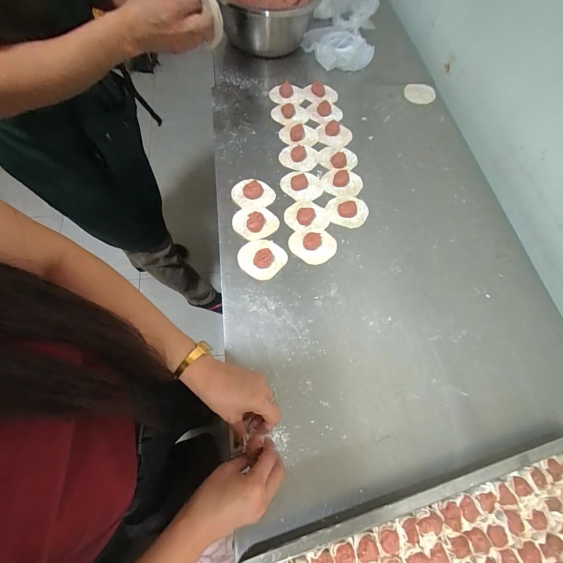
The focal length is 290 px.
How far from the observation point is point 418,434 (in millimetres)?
435

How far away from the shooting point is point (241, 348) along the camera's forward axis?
472 millimetres

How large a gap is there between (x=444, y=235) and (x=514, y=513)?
439 mm

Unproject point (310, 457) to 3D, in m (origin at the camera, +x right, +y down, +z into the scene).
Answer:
(0.042, 0.249, 0.412)

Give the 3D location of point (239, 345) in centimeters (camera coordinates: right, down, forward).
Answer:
(-6.8, 10.5, 47.3)

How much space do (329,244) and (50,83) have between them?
502 mm

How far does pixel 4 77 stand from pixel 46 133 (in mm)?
160

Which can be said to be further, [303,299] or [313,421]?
[303,299]

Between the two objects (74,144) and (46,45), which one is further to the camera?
(74,144)

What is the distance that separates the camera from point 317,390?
1.477 feet

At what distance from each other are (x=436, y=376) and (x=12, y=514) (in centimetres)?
50.4

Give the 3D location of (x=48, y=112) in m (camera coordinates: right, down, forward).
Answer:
(-0.433, -0.313, 0.541)

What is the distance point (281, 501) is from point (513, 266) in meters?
0.580

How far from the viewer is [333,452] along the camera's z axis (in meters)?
0.416

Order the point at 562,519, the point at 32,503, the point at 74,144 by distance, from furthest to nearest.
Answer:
the point at 74,144, the point at 562,519, the point at 32,503

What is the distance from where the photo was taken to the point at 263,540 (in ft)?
1.217

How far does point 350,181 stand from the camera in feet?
2.046

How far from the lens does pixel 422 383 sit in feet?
1.522

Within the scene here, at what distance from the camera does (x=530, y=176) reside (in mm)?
591

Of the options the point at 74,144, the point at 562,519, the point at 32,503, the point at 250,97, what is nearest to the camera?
the point at 32,503

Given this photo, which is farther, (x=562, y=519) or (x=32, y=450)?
(x=562, y=519)

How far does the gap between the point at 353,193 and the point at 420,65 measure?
46.9cm

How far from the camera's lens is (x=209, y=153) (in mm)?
1725
